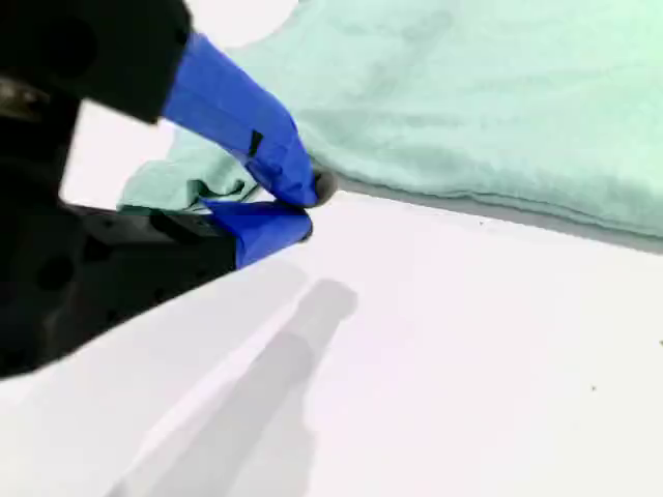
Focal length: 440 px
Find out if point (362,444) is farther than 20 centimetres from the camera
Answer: No
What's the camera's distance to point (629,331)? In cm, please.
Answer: Maybe 9.7 centimetres.
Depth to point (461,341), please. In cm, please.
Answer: About 11.4 centimetres.
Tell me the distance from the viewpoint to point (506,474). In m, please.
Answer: That's 0.088 metres.
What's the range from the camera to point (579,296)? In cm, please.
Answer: Somewhere near 10.8 centimetres.
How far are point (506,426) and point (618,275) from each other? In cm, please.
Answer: About 4.7 centimetres, straight-line.
